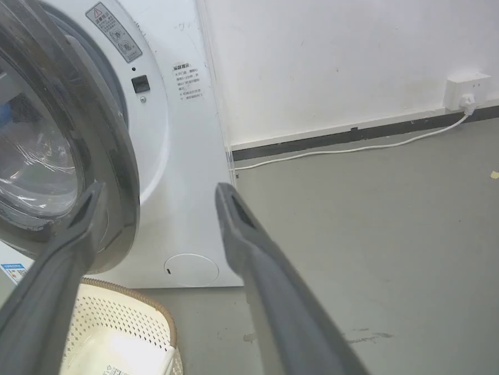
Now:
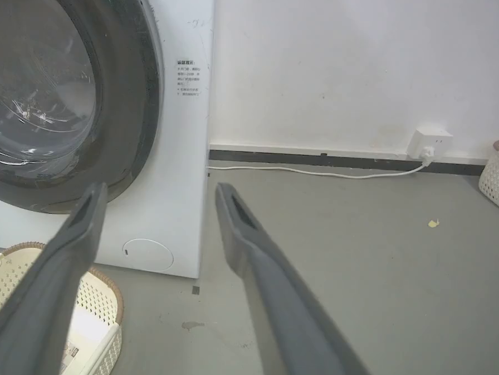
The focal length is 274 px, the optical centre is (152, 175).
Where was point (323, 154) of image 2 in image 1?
[353, 128]
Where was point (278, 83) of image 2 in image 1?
[285, 68]
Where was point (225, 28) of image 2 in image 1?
[218, 29]
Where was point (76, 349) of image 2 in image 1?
out of view
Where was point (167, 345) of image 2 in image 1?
[232, 362]
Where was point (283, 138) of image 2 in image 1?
[306, 121]
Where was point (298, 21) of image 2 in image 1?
[290, 3]
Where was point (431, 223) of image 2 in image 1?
[493, 174]
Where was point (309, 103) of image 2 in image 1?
[323, 80]
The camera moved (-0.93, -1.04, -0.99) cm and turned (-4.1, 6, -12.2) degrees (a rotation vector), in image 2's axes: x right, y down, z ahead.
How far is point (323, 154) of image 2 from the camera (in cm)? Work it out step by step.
Same point in image 1: (353, 128)
Lens distortion: small
With the camera's turn undone = (353, 128) rotated by (4.1, -6, 12.2) degrees = (320, 150)
Shift in y = 150 - 154 = -4 px, too small to triangulate
Estimated depth: about 92.5 cm
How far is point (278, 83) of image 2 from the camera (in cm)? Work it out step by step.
Same point in image 1: (285, 68)
Lens distortion: small
With the camera's turn undone = (285, 68) rotated by (4.1, -6, 12.2) degrees = (275, 78)
Shift in y = 78 - 83 = -5 px, too small to triangulate
Estimated depth: about 83.7 cm
